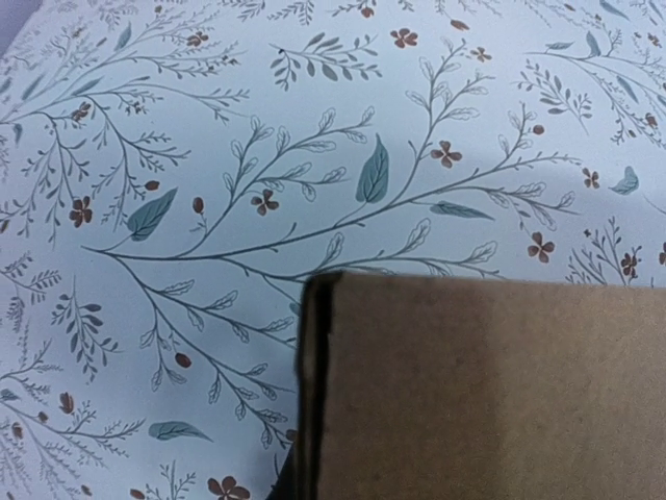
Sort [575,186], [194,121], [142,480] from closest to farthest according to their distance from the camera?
[142,480] < [575,186] < [194,121]

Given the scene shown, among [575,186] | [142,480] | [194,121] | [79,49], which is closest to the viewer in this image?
[142,480]

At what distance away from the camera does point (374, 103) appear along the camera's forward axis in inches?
6.58

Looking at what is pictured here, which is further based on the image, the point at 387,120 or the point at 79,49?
the point at 79,49

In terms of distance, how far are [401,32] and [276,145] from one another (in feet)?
0.335

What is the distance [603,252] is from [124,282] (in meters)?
0.237

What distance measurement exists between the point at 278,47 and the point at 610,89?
21.1cm

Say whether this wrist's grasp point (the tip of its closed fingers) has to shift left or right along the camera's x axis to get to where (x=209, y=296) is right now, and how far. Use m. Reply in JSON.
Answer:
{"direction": "left", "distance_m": 0.053}

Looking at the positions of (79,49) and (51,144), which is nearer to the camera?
(51,144)

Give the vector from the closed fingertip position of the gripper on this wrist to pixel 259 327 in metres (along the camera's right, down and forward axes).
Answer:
(-0.030, -0.018, 0.052)

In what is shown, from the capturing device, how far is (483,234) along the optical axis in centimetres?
14.7

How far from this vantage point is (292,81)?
17.4 cm

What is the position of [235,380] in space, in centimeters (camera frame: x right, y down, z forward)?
(-4.0, 5.7, 13.9)

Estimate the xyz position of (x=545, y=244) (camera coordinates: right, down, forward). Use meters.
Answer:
(0.100, 0.000, 0.144)

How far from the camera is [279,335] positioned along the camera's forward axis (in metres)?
0.143

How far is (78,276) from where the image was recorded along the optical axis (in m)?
0.156

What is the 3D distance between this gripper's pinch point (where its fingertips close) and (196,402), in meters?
0.076

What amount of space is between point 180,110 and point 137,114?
3.0 cm

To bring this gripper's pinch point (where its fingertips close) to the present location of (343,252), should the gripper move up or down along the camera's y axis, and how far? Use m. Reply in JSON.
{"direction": "up", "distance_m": 0.049}

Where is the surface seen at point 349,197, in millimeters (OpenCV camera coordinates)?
(9, -21, 156)

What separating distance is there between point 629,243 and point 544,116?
0.270 feet

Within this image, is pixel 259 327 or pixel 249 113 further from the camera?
pixel 249 113

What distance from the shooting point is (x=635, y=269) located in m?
0.137

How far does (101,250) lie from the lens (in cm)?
15.8

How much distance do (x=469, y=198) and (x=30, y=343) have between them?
248mm

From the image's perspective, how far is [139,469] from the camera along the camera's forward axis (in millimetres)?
130

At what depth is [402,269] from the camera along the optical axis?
5.76 inches
